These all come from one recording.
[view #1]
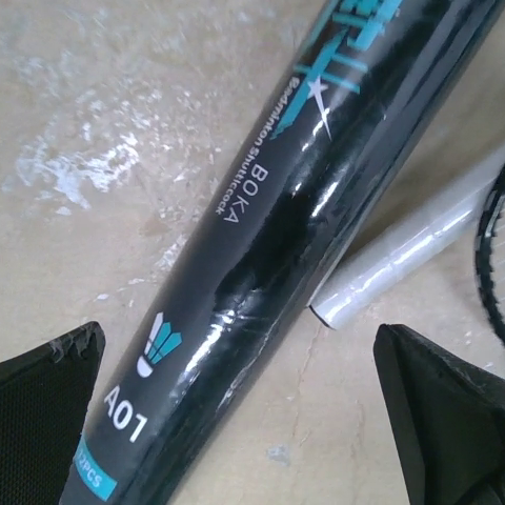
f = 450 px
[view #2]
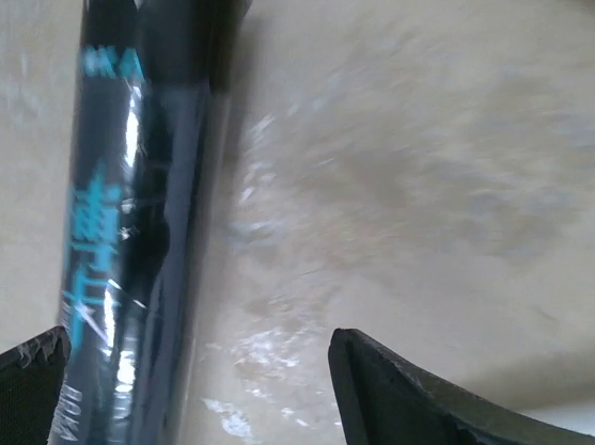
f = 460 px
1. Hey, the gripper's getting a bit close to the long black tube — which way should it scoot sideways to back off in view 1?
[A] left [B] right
A
